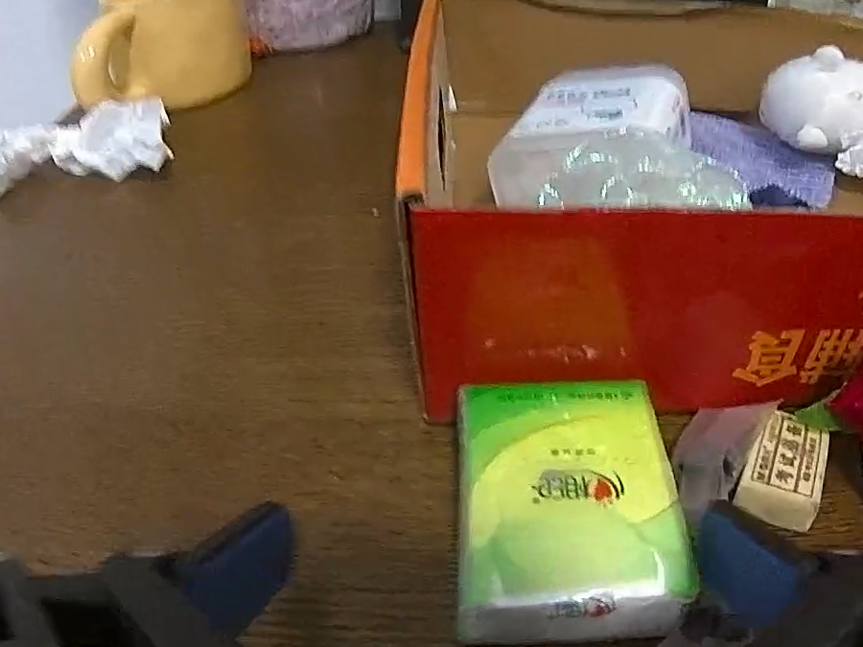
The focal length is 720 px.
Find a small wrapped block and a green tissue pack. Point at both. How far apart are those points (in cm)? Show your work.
Small wrapped block: pixel (785, 470), depth ≈ 17.2 cm
Green tissue pack: pixel (570, 518), depth ≈ 15.2 cm
Gap across the image ≈ 5.9 cm
Depth gap = 17.2 − 15.2 = 2.0 cm
Distance = √(gap across the image² + depth gap²) = √(5.9² + 2.0²) = 6.2 cm
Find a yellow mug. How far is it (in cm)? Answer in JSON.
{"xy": [167, 38], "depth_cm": 36.7}
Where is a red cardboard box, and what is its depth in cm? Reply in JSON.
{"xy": [694, 307], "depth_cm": 17.3}
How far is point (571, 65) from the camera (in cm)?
35.4
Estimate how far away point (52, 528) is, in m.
0.168
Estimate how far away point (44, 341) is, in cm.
22.8
